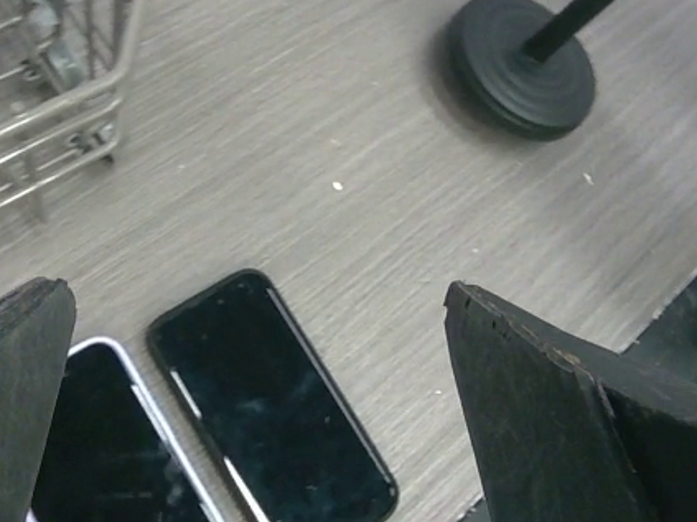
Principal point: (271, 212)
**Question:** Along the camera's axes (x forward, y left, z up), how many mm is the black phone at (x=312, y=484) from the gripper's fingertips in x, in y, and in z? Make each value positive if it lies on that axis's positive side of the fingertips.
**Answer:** [178, -24, -120]

